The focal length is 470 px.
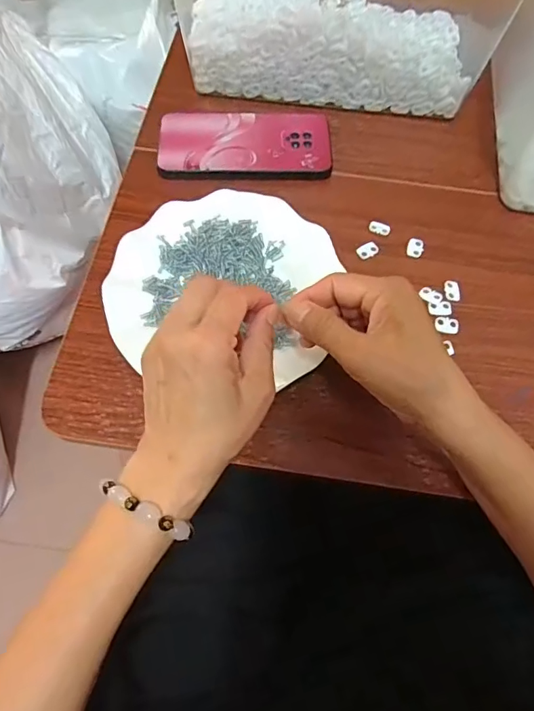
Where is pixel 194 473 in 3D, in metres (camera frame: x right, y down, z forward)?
(-0.041, 0.066, 0.264)

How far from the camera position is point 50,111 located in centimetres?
64.7

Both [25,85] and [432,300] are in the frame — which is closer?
[432,300]

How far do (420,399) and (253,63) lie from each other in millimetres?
374

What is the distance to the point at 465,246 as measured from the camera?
422mm

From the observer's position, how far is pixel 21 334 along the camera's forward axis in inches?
30.57

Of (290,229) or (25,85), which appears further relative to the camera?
(25,85)

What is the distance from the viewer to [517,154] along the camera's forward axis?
1.376 ft

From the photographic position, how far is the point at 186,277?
393 millimetres

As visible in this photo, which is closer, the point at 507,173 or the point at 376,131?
the point at 507,173

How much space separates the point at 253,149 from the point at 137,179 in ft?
0.371

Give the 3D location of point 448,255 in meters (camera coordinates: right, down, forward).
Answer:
(0.160, -0.088, 0.417)

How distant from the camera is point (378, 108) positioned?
0.481m

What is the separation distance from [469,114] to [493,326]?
251mm

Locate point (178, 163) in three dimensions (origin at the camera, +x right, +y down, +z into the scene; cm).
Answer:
(-8.2, -17.8, 43.7)

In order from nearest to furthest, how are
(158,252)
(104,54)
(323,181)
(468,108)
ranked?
(158,252), (323,181), (468,108), (104,54)

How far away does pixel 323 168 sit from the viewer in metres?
0.444

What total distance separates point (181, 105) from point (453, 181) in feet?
0.929

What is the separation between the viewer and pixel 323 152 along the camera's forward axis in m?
0.449

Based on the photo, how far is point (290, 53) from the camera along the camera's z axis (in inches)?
17.39

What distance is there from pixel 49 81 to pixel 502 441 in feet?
2.409

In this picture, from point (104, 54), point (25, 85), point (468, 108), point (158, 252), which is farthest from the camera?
point (104, 54)

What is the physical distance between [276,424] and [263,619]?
0.177 m
